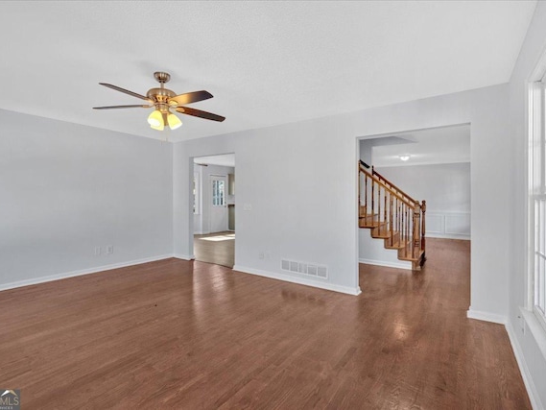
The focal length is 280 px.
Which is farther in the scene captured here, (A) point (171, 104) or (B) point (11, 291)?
(B) point (11, 291)

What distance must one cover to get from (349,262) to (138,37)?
348 cm

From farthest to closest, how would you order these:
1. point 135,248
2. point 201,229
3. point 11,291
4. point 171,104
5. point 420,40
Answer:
point 201,229, point 135,248, point 11,291, point 171,104, point 420,40

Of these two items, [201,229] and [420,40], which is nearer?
[420,40]

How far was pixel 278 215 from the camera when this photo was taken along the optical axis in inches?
184

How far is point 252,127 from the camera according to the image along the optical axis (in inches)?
191

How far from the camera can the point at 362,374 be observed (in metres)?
2.12

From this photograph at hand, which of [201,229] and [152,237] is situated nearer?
[152,237]

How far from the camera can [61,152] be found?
4503 millimetres

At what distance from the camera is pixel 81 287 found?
4.10 metres

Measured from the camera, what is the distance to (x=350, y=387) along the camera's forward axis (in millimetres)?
1981

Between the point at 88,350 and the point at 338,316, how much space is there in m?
2.45

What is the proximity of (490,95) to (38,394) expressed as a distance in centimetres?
473

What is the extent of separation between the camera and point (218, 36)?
2113 mm

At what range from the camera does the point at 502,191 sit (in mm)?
3000

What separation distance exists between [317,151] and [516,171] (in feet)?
7.65

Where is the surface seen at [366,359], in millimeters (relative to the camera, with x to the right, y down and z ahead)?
(754, 1257, 2324)

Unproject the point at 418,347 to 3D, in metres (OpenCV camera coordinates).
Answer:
(1.28, 1.25, 2.52)

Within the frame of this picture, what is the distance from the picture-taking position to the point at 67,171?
15.0 ft

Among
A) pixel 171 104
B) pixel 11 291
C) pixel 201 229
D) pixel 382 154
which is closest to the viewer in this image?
pixel 171 104

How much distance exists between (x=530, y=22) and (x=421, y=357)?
257 cm

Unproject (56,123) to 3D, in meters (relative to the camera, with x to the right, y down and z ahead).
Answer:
(-3.46, -1.30, 4.42)

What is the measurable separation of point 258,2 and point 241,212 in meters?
3.69
